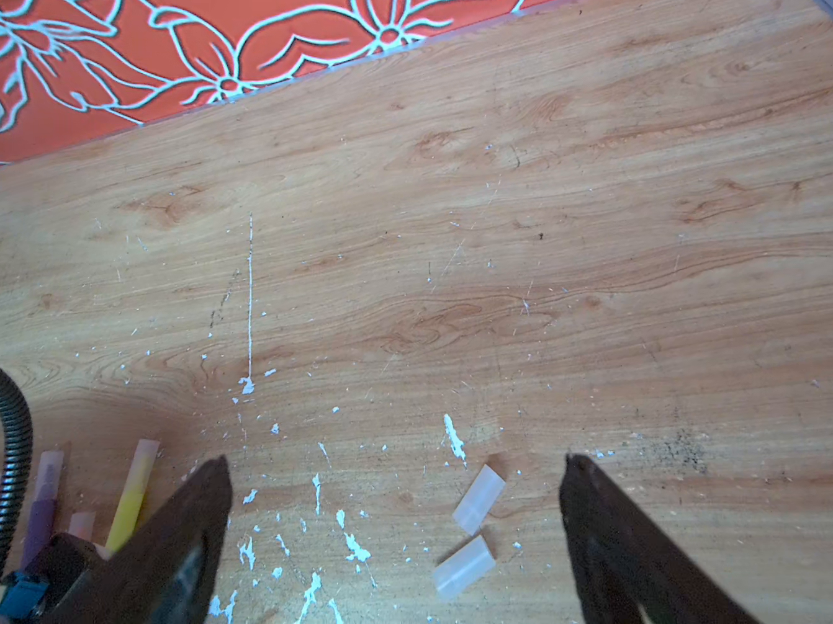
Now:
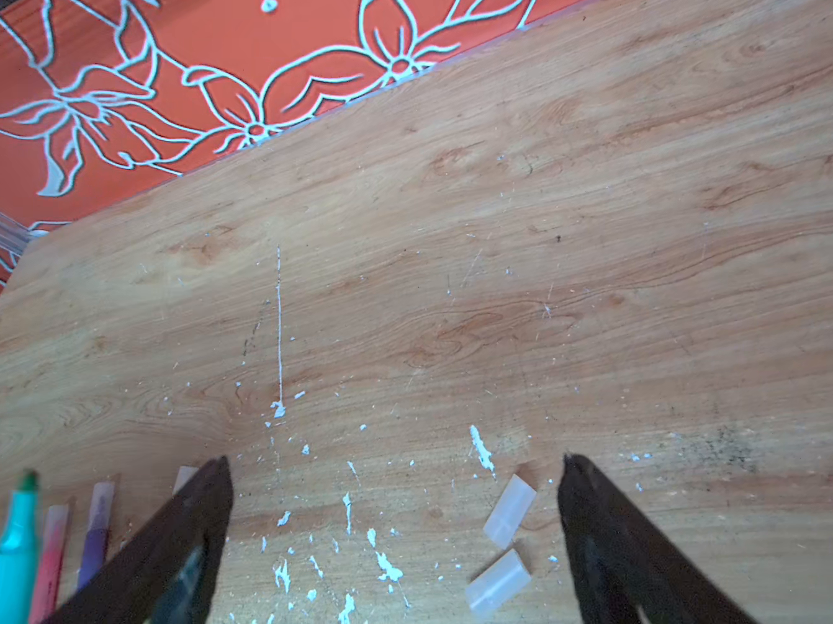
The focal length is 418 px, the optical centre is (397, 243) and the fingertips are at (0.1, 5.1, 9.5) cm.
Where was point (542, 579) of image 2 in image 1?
[506, 564]
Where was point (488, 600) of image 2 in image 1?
[455, 583]
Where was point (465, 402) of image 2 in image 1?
[440, 391]
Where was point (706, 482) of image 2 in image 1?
[662, 481]
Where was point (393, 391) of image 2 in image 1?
[368, 375]
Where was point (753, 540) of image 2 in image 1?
[699, 534]
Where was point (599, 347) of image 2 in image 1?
[573, 346]
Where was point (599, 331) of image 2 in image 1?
[574, 331]
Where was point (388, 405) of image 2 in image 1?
[363, 389]
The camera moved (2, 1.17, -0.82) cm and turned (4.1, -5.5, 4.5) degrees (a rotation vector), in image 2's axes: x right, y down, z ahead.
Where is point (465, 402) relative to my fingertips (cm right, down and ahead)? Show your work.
In image 1: (440, 391)
Lens distortion: small
Without the rotation = (440, 391) rotated by (-4.1, 5.5, -4.5) degrees = (496, 423)
Shift in x = 496 − 465 = 31 px
Pixels from centre = 496 − 397 = 99 px
Depth = (focal length × move right − pixels from centre × move ahead) ÷ shift = (418 × 2 − 99 × (-0.82)) ÷ 31 = (836 − (-81.18)) ÷ 31 = 917.18 ÷ 31 = 29.6 cm
Right of the camera ≈ 4.8 cm
Down from the camera ≈ 10.6 cm
From the fingertips = (right, down, depth) − fingertips = (4.8, 10.6, 29.6) − (0.1, 5.1, 9.5) = (4.7, 5.5, 20.1) cm
Between the fingers? no
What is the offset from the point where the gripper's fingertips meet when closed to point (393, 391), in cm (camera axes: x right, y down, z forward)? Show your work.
In image 1: (368, 375)
Lens distortion: small
Without the rotation = (368, 375) rotated by (-4.1, 5.5, -4.5) degrees = (420, 409)
Shift in x = 420 − 393 = 27 px
Pixels from centre = 420 − 397 = 23 px
Depth = (focal length × move right − pixels from centre × move ahead) ÷ shift = (418 × 2 − 23 × (-0.82)) ÷ 27 = (836 − (-18.86)) ÷ 27 = 854.86 ÷ 27 = 31.7 cm
Right of the camera ≈ -0.3 cm
Down from the camera ≈ 10.5 cm
From the fingertips = (right, down, depth) − fingertips = (-0.3, 10.5, 31.7) − (0.1, 5.1, 9.5) = (-0.4, 5.4, 22.2) cm
Between the fingers? no
